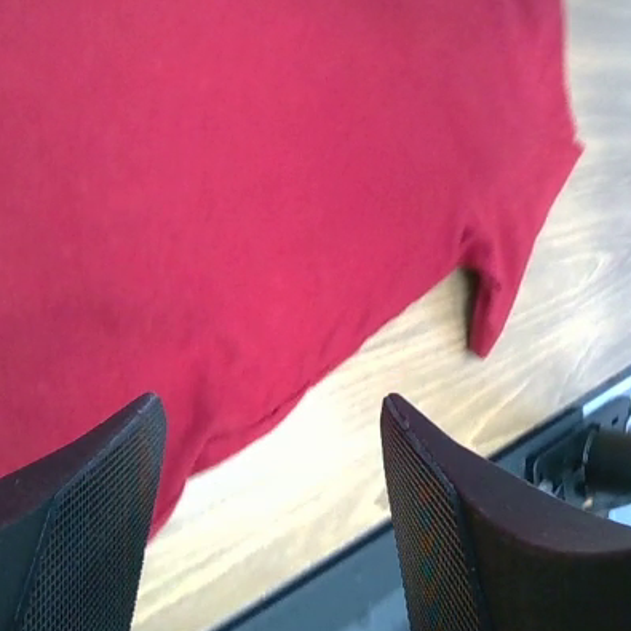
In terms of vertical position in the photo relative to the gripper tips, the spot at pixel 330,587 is further down.
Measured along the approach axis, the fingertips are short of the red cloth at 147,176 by 15 cm.
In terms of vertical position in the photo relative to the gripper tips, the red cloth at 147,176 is further up.
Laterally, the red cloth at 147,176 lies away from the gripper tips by 6 cm to the left.
